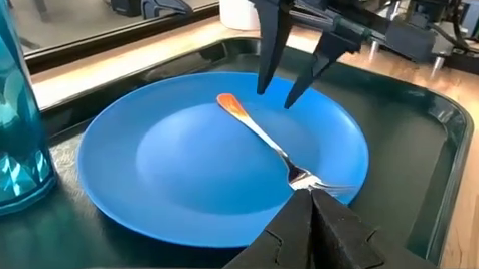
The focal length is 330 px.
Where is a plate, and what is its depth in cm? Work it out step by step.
Location: (183, 176)
Edge pixels: (77, 160), (367, 160)
Size in the image = 367 − 77 = 290 px
Actual size ≈ 23.7 cm
Distance from the camera = focal length × actual size ÷ size in the image = 330 × 23.7 ÷ 290 = 27.0 cm
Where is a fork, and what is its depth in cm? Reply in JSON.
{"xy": [302, 180], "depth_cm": 28.3}
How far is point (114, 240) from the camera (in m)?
0.227
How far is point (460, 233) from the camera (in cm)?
26.2
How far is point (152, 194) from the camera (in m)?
0.254
